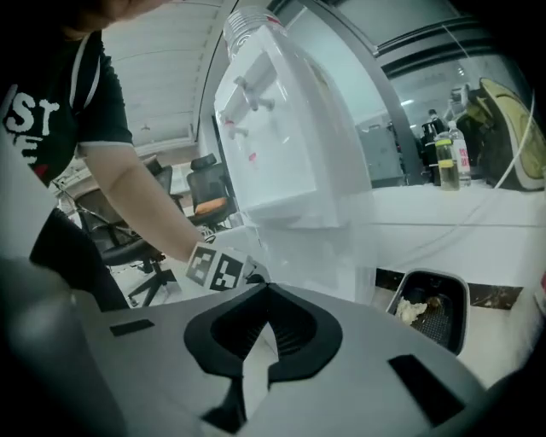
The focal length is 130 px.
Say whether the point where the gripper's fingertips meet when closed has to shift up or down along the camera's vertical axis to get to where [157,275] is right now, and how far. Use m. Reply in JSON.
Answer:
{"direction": "down", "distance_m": 0.354}

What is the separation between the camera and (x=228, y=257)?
0.172m

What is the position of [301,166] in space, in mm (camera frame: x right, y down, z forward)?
(50, -87, 202)

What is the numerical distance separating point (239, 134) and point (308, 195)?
0.249 meters

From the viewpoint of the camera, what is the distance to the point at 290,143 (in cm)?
19.6

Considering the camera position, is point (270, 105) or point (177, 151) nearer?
point (270, 105)

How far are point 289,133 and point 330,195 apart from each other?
0.124 m

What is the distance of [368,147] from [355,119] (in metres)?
0.321

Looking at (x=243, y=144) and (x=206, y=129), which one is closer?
(x=243, y=144)

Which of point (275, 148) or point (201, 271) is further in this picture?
point (275, 148)

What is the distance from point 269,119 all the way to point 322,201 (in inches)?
7.39

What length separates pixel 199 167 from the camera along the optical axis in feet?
4.724

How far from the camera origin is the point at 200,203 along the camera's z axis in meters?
1.388

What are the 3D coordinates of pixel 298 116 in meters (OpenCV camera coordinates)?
(0.039, -0.152, 0.160)

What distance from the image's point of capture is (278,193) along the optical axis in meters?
0.268

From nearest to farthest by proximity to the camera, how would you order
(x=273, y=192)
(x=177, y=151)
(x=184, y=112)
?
(x=273, y=192) → (x=184, y=112) → (x=177, y=151)

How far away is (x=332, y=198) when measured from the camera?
0.530ft

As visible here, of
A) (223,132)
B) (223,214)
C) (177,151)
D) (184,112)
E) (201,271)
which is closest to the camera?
(201,271)

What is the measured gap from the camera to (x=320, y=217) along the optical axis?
180 mm

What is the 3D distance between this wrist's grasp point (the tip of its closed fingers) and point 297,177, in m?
0.174

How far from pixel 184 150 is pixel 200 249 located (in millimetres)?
3842

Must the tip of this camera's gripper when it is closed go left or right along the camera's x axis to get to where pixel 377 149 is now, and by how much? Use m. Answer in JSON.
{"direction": "right", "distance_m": 0.783}

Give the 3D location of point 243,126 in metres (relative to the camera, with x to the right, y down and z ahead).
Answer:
(-0.067, -0.223, 0.269)

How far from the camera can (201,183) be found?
1.424 metres

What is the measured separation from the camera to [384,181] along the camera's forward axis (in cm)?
50.3

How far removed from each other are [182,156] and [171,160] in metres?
0.317

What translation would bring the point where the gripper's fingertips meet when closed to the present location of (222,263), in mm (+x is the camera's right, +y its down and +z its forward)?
(-59, 6, 56)
